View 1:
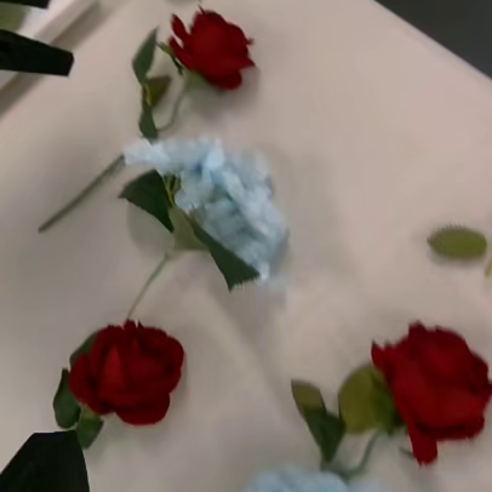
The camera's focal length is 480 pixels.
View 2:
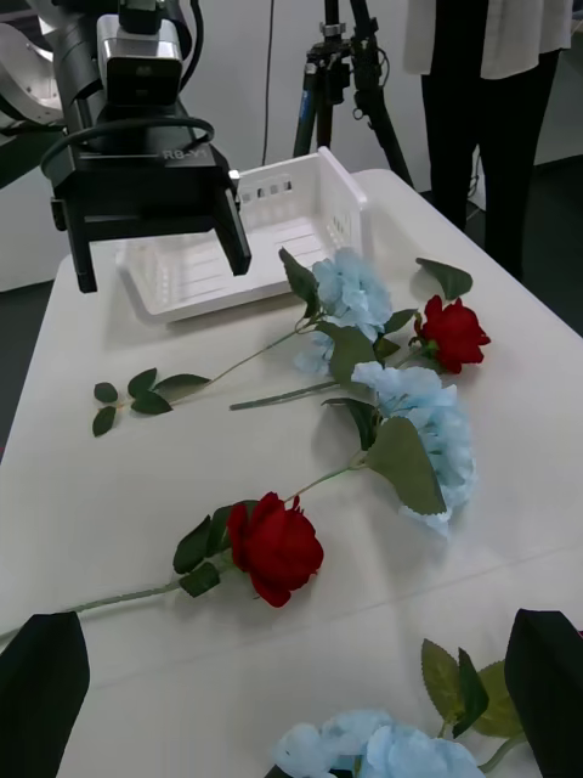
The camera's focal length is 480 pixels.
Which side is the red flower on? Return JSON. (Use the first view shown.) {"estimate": "left"}
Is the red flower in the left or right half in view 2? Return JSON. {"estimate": "right"}
